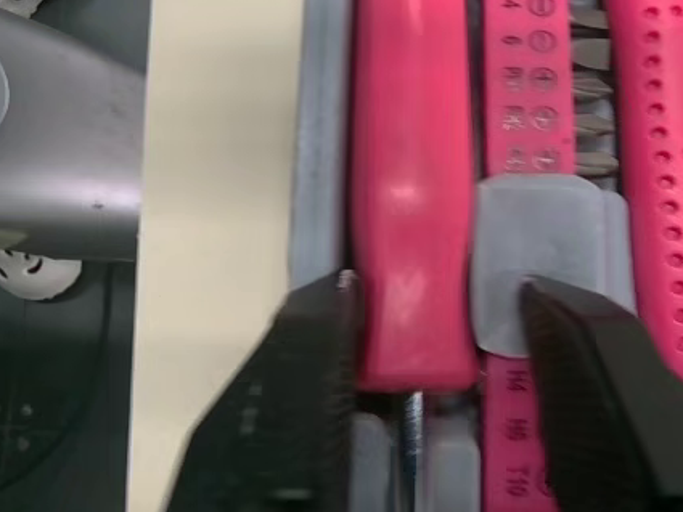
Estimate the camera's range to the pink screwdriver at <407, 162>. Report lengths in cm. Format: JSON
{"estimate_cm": 10.8}
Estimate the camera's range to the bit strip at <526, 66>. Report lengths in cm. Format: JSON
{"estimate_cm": 11.2}
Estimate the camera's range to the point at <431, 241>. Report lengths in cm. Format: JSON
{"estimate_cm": 10.5}
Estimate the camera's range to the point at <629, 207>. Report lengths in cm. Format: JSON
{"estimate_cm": 10.8}
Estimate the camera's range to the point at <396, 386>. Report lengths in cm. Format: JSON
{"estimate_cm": 10.2}
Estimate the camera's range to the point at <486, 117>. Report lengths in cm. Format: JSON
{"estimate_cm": 11.3}
